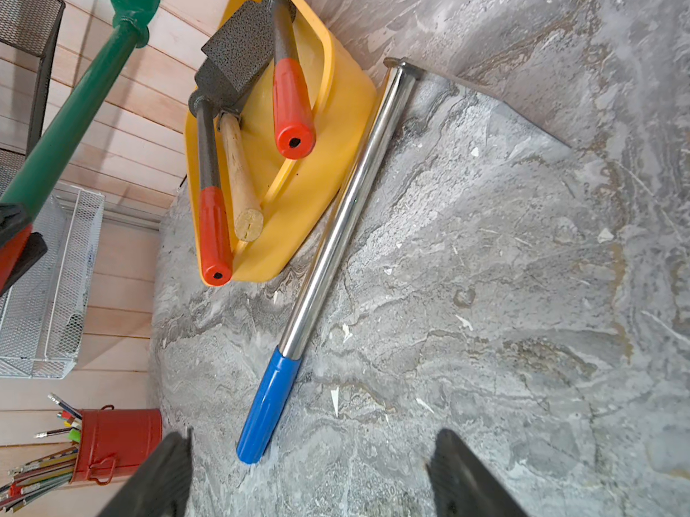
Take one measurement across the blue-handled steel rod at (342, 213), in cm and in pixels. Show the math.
Physical size ≈ 35.7 cm
Endpoints: (241, 460), (406, 60)
Size in the image = √((406 - 241)² + (460 - 60)²) = 433 px
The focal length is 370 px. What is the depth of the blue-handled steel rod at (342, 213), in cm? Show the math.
Distance from the camera = focal length · physical size / size in the image = 370 · 35.7 / 433 = 30.5 cm
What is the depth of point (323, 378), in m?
0.32
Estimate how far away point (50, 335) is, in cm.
65.5
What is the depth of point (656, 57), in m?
0.17
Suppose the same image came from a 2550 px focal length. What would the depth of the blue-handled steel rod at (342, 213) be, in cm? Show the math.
Distance from the camera = focal length · physical size / size in the image = 2550 · 35.7 / 433 = 210.2 cm
